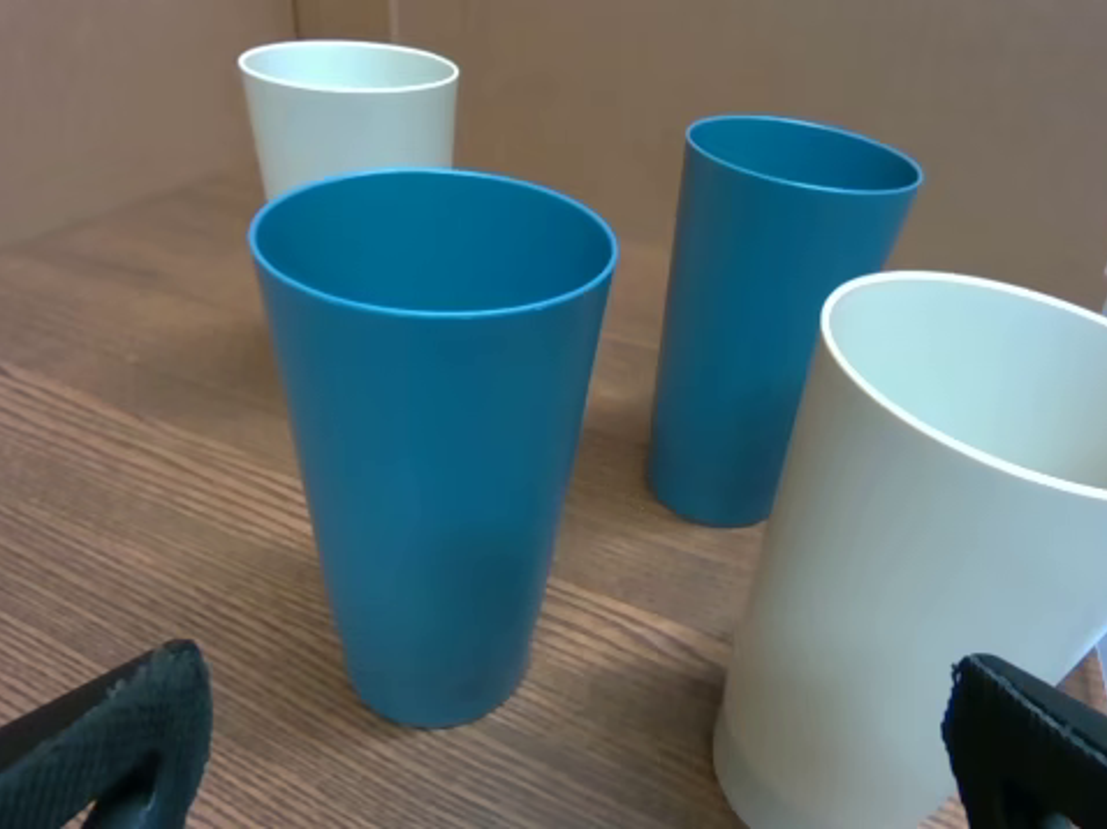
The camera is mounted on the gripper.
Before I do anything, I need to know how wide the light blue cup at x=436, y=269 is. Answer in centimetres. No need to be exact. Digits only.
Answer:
7
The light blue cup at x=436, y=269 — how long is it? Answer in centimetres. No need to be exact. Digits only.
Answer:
16
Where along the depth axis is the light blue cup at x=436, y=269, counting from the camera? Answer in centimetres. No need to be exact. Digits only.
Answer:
24
